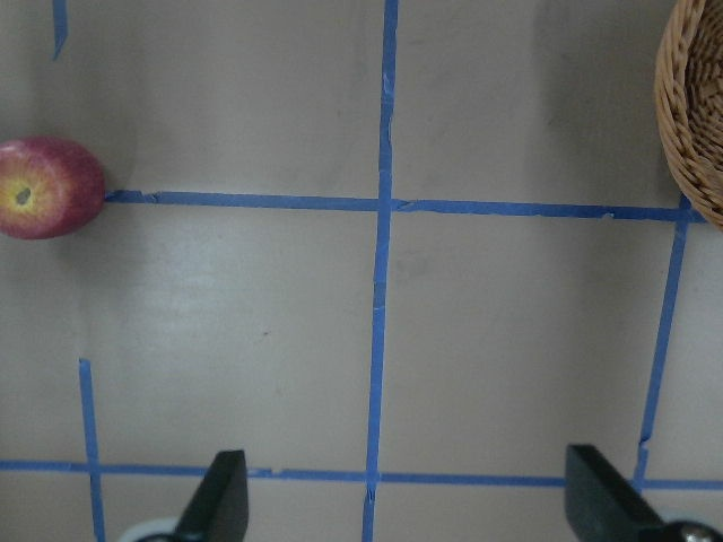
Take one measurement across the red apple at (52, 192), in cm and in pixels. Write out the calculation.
Actual size ≈ 7.2 cm
Edge pixels: (52, 137), (52, 236)
Size in pixels = 236 - 137 = 99 px
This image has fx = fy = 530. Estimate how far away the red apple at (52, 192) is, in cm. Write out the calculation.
Depth = focal length × actual size / size in pixels = 530 × 7.2 / 99 = 38.5 cm
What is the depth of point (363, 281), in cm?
42.5
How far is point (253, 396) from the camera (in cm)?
44.7
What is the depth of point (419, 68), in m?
0.388
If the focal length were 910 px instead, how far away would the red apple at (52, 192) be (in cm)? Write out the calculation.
Depth = focal length × actual size / size in pixels = 910 × 7.2 / 99 = 66.2 cm
